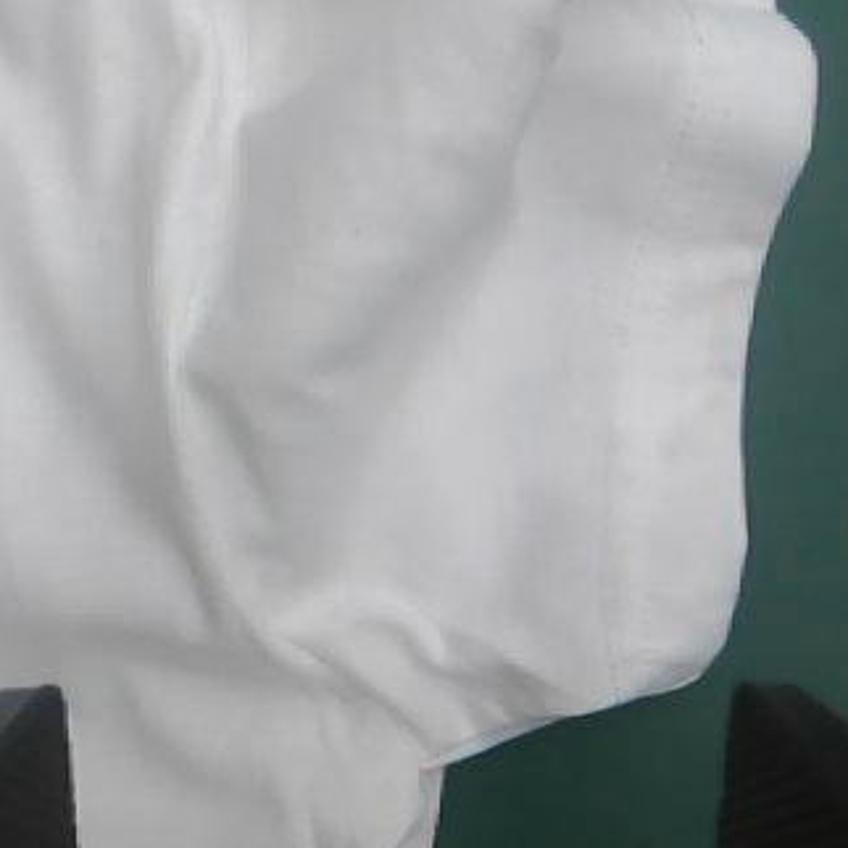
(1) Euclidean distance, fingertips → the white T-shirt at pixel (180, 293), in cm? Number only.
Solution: 11.9
